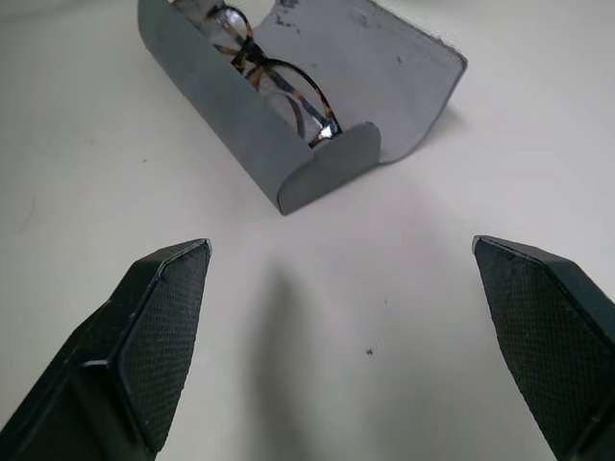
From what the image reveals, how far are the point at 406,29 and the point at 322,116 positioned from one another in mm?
59

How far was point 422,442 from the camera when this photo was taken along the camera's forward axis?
0.114m

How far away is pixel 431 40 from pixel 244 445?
0.186 m

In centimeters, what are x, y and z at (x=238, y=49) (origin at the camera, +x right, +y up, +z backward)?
(-3.6, 9.6, -20.1)

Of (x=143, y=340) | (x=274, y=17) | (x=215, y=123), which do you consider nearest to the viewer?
(x=143, y=340)

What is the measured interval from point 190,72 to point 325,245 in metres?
0.111

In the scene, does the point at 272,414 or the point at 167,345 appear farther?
the point at 272,414

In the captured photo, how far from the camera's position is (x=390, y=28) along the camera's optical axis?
0.191 metres

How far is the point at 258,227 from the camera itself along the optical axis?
163 millimetres

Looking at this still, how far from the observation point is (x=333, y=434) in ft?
0.385

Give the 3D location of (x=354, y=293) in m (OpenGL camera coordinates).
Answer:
(0.019, -0.025, -0.147)

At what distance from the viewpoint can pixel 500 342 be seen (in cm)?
8.9

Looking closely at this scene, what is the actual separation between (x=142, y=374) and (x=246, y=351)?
0.231ft

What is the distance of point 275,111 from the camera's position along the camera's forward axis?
0.522 feet

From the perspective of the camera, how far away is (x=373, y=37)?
19.9 centimetres

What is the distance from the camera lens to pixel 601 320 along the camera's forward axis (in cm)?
6.1

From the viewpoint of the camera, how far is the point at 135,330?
61 millimetres

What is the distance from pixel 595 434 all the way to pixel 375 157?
14.2 cm

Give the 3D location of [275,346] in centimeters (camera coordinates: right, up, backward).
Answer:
(-1.1, -4.1, -13.3)

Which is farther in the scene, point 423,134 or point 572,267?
point 423,134

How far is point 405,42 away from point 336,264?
0.117 m

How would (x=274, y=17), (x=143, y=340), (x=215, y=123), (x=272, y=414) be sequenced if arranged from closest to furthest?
(x=143, y=340), (x=272, y=414), (x=215, y=123), (x=274, y=17)

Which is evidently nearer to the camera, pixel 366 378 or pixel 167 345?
pixel 167 345
